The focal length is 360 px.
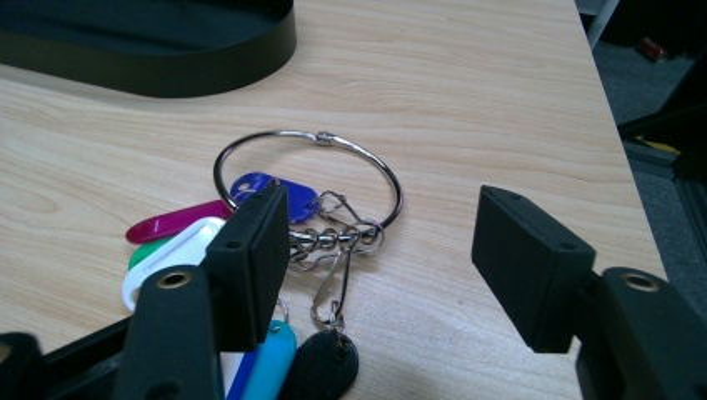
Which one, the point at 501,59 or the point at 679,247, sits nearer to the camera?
the point at 501,59

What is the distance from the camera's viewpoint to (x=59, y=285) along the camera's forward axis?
0.145 m

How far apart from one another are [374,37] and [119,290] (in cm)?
25.8

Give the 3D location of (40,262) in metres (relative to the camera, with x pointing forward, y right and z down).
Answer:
(0.152, -0.132, 0.027)

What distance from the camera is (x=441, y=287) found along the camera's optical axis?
5.90 inches

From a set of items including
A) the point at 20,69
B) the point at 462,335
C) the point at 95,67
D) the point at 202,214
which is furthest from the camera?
the point at 20,69

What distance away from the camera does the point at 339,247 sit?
15.1 centimetres

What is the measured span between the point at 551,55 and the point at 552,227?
27.2 centimetres

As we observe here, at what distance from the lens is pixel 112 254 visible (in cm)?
15.6

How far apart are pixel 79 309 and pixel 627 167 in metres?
0.276

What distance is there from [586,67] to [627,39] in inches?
79.41

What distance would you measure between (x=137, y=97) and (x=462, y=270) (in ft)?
0.739

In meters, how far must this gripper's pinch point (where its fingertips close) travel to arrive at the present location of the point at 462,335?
0.061

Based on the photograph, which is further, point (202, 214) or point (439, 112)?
point (439, 112)

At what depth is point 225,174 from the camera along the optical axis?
190mm

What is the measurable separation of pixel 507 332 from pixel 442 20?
28.6cm

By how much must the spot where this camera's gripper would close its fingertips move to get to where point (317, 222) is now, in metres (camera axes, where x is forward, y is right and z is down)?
(0.056, -0.025, 0.004)

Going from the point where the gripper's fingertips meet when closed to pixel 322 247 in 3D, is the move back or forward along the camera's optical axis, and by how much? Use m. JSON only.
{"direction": "forward", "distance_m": 0.029}

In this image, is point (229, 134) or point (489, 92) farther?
point (489, 92)

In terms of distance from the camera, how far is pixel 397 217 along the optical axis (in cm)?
17.4

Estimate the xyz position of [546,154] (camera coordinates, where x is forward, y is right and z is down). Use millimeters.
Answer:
(210, 112, -26)

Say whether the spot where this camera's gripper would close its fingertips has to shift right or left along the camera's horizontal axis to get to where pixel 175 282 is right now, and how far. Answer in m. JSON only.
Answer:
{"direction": "left", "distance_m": 0.043}

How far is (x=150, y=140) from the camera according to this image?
0.206 m

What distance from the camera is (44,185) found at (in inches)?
7.13

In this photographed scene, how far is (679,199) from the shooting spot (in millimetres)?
1135

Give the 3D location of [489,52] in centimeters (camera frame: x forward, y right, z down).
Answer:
(29.0, 11.0, -11.8)

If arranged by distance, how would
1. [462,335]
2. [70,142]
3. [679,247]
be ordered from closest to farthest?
[462,335] < [70,142] < [679,247]
